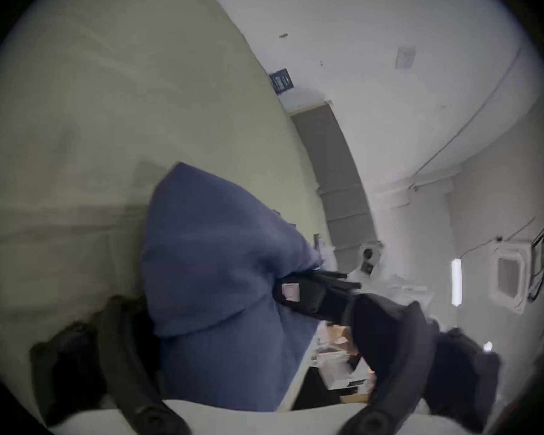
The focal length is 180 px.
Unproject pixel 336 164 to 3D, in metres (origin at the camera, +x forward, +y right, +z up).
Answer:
(0.982, 0.389, 0.315)

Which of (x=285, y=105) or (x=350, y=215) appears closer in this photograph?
(x=350, y=215)

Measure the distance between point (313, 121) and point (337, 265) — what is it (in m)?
0.933

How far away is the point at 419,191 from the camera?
14.496ft

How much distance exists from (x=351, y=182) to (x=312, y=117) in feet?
1.732

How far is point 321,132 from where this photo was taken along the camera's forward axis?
1031 mm

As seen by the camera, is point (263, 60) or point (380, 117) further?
point (380, 117)

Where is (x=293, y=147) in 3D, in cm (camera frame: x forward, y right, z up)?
(68.5, 8.8, 28.7)

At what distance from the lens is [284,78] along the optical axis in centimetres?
86.2

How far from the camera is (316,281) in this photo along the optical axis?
18.6 cm

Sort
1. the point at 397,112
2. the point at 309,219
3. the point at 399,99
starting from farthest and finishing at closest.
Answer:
the point at 397,112, the point at 399,99, the point at 309,219

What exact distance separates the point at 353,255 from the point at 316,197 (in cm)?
38.4

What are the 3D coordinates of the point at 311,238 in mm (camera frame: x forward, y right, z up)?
(587, 133, -72)

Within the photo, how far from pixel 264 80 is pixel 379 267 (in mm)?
795

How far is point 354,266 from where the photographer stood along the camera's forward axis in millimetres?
900

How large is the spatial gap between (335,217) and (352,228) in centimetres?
11.5

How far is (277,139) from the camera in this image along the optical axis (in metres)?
0.455

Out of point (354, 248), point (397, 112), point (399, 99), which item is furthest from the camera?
point (397, 112)

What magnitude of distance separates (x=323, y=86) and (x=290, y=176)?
960 millimetres

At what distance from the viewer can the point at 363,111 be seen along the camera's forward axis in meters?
1.251

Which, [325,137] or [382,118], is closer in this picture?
[325,137]

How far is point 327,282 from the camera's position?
18.3 centimetres

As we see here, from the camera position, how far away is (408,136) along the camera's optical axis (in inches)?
67.48
